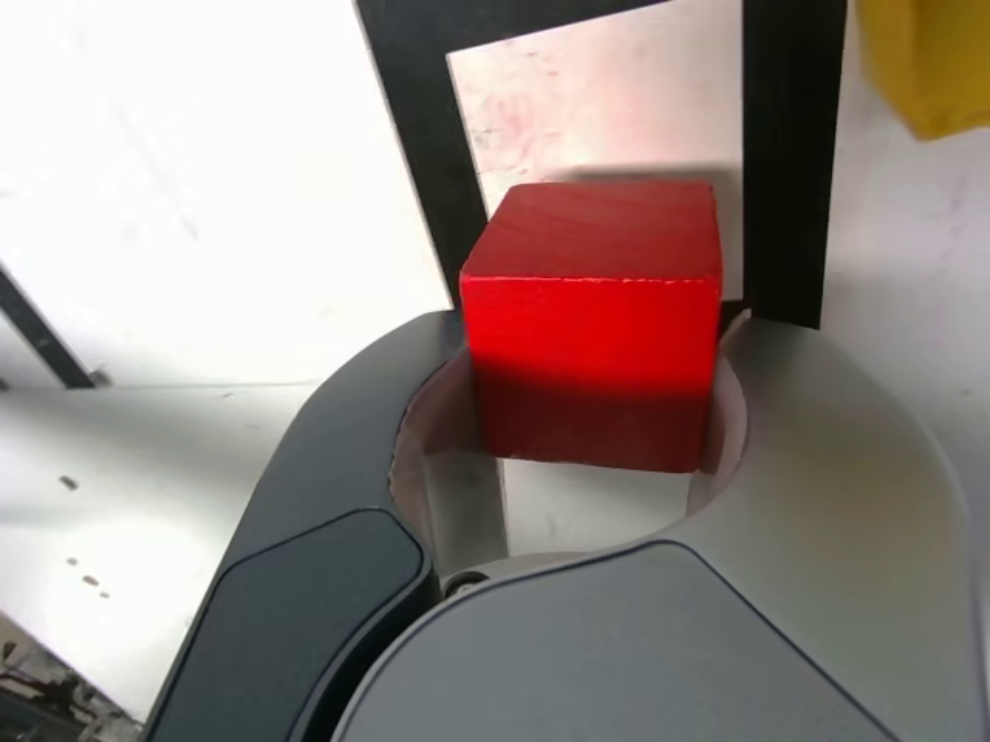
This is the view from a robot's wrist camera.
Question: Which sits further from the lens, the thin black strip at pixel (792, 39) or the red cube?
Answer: the thin black strip

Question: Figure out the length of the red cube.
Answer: 0.056 m

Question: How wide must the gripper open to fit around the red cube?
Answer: 0.040 m

